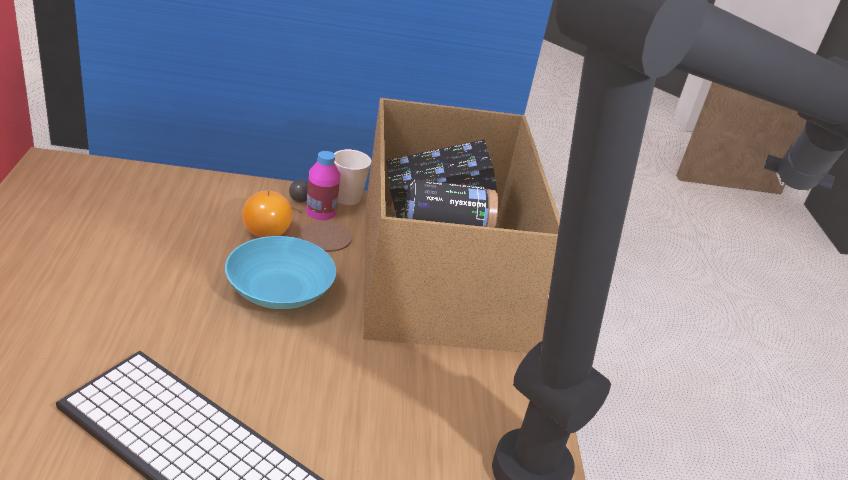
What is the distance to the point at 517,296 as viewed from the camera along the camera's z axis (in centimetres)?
116.8

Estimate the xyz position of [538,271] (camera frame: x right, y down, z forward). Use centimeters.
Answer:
(16.4, 4.5, 114.3)

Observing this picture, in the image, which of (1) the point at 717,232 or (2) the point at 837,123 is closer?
(2) the point at 837,123

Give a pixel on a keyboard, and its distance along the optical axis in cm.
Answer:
(173, 428), 99.4 cm

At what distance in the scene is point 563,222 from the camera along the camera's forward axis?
76.2 cm

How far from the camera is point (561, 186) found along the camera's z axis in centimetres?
305.2

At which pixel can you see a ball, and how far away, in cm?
(299,190), 145.1 cm

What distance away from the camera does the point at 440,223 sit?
3.577 ft

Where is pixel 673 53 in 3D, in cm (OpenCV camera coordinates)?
(19.3, -14.4, 61.5)

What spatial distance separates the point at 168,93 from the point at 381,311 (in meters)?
0.908

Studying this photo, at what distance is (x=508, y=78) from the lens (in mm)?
1767

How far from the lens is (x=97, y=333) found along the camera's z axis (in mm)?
1126

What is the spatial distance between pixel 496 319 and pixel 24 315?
67.9 cm

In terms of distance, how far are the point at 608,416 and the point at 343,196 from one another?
3.357 feet

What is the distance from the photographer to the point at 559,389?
0.907m

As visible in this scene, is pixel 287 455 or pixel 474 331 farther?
pixel 474 331

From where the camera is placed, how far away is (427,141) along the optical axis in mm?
1435

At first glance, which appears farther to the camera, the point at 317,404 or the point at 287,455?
the point at 317,404

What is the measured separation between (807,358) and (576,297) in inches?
75.67
